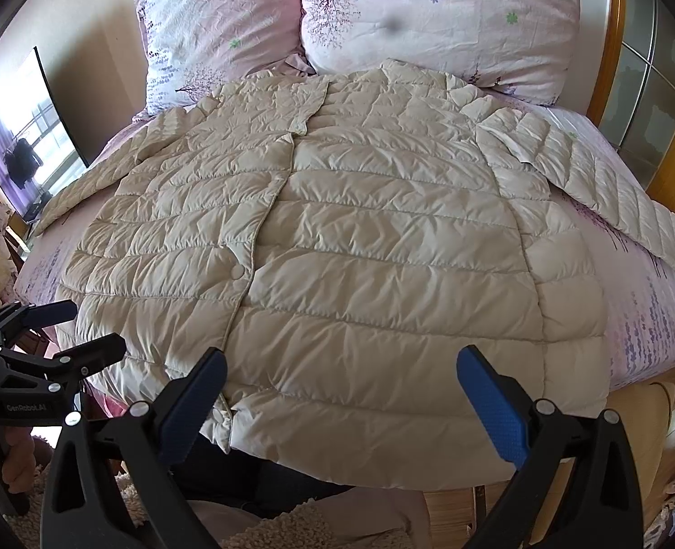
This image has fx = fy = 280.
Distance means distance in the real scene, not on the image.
[INFO] line length the spot at pixel (572, 276) to the spot at pixel (404, 406): 0.15 m
[INFO] line length the spot at pixel (387, 148) to the spot at pixel (512, 457): 0.26 m
[INFO] line length the spot at pixel (477, 292) to the spot at pixel (361, 458): 0.12 m
[INFO] closer one (the spot at pixel (387, 148), the spot at pixel (202, 319)): the spot at pixel (202, 319)
[INFO] sensor-to-spot at pixel (404, 406) distance: 0.13 m
